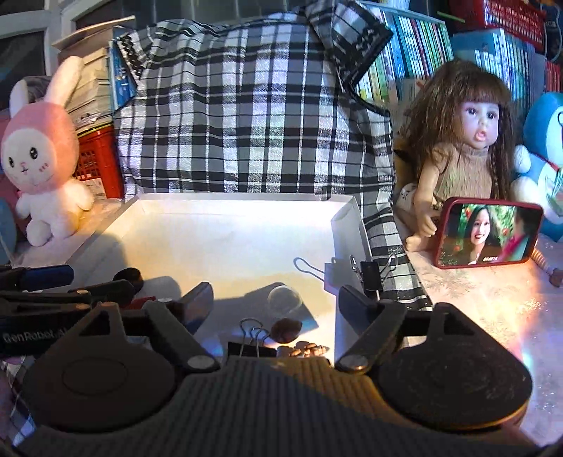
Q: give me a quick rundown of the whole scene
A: A black gripper is in front of a white tray holding a few small items, including a binder clip. A black and white plaid cloth hangs behind it, with a pink rabbit plush on the left and a doll and a phone on the right. Shelves of books and red baskets fill the background.
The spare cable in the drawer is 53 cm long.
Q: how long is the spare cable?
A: 53 cm
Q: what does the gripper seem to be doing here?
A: It seems to be reaching for small items in a white tray, maybe to pick or sort them.
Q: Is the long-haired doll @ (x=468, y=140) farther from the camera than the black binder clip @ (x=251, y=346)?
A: Yes
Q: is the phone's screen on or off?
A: On, showing a picture
